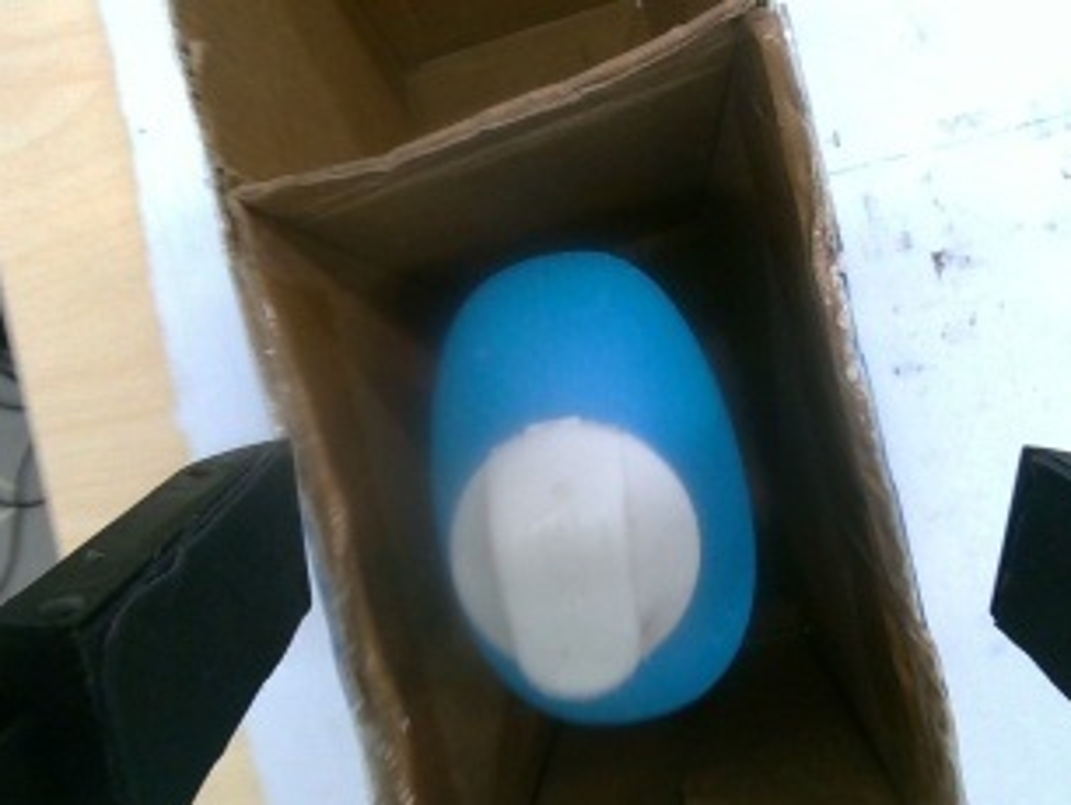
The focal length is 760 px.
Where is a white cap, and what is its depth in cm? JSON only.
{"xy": [572, 519], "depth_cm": 8.9}
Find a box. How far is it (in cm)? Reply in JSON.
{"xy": [449, 138], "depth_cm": 13.1}
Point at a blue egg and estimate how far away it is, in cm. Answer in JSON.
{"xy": [589, 477], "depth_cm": 9.0}
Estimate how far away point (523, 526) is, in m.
0.090
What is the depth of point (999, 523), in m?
0.274
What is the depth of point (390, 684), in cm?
13.9
